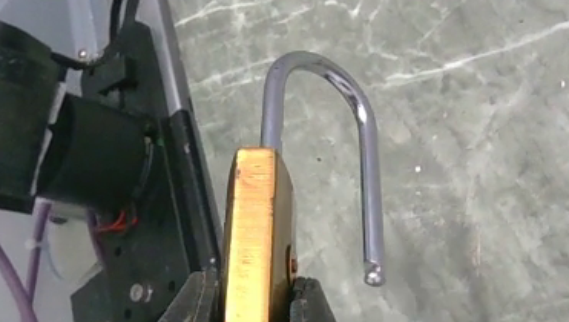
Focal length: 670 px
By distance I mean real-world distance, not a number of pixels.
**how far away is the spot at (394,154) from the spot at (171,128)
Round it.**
6 in.

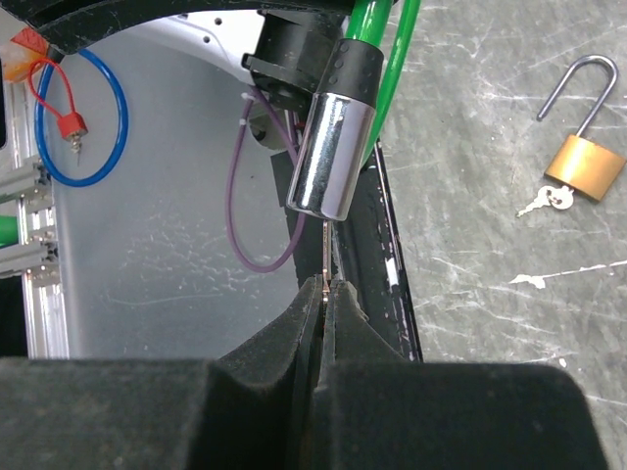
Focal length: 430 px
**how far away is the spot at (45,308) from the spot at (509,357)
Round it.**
26 in.

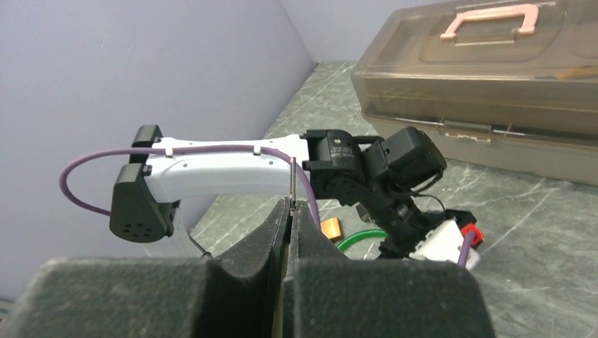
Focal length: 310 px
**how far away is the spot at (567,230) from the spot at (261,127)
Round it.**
31 in.

